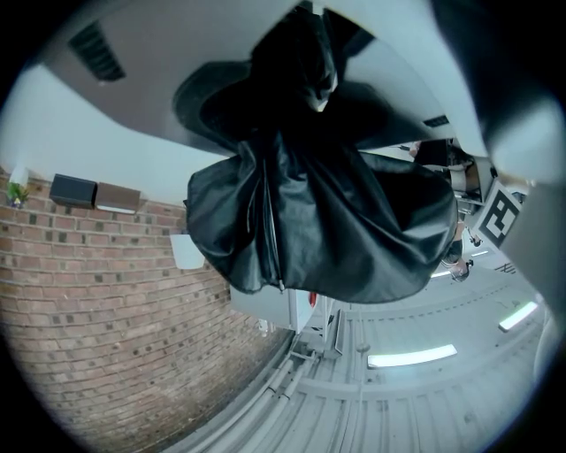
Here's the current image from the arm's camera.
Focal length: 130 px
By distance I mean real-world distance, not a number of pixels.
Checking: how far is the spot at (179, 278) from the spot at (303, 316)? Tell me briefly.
779 mm
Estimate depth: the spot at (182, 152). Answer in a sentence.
It's about 312 mm away.
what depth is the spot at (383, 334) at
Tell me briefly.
1730 mm or so.
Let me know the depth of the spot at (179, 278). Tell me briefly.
About 672 mm.
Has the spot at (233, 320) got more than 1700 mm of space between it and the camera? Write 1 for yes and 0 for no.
0
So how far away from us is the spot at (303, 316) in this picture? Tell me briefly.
Maybe 707 mm.
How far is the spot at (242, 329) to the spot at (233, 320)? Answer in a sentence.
That's roughly 171 mm.
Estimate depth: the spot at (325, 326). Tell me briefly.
Roughly 1063 mm from the viewpoint.
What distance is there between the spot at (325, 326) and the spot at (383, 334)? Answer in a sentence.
The distance is about 1981 mm.
